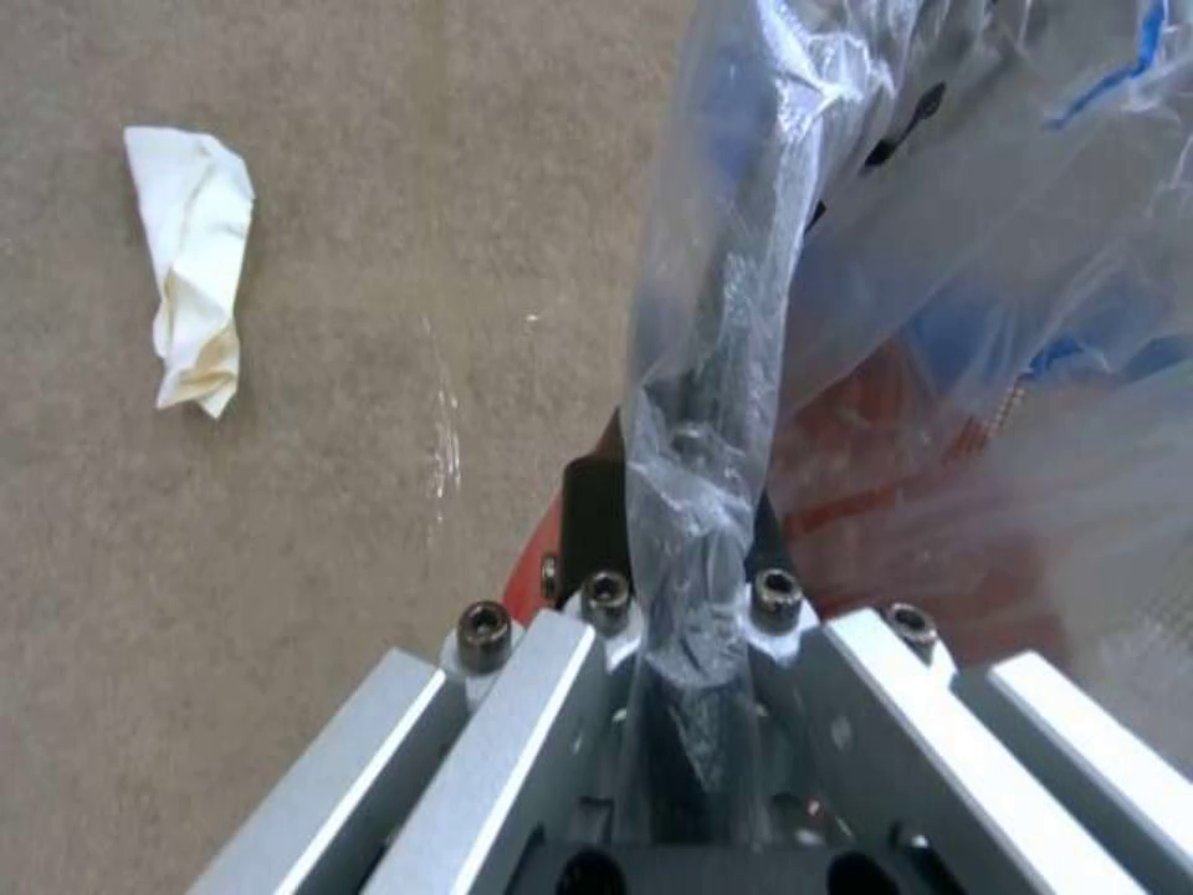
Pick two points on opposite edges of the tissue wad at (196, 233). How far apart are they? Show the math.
Real span ≈ 21.1 cm
Edges: (184, 131), (219, 416)
Span in the image = sqrt((219 - 184)^2 + (416 - 131)^2) = 287 px
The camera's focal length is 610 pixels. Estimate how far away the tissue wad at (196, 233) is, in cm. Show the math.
Depth = focal length * real span / span in the image = 610 * 21.1 / 287 = 44.8 cm
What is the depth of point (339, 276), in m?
0.534
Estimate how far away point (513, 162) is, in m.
0.663
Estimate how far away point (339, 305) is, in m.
0.522
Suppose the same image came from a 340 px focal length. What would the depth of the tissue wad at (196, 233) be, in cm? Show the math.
Depth = focal length * real span / span in the image = 340 * 21.1 / 287 = 25.0 cm
